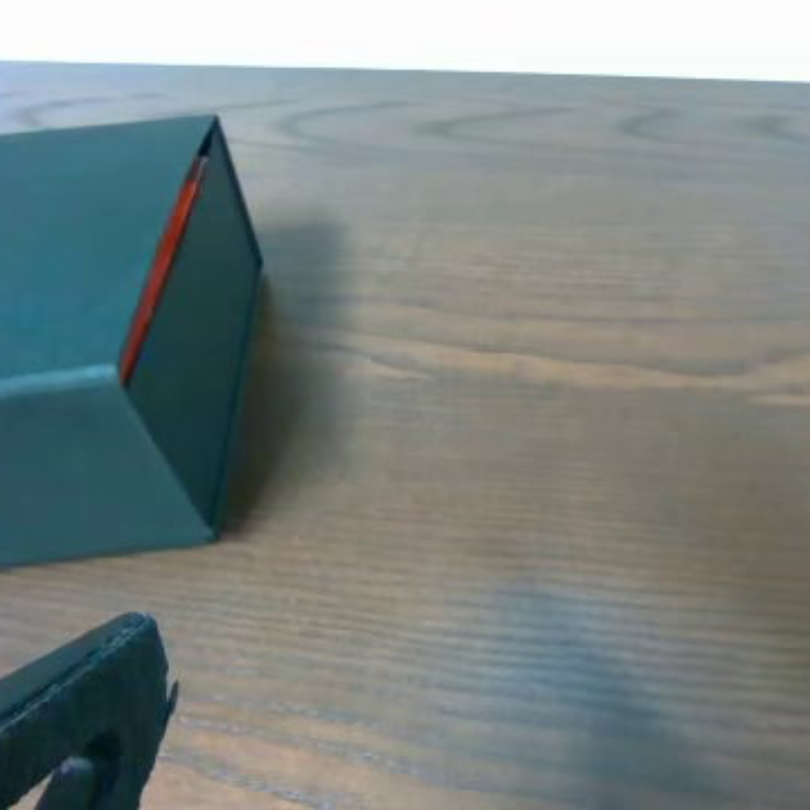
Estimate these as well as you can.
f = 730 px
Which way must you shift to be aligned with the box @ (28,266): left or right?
Going by the photo, left.
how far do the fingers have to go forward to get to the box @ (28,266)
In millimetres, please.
About 165 millimetres.
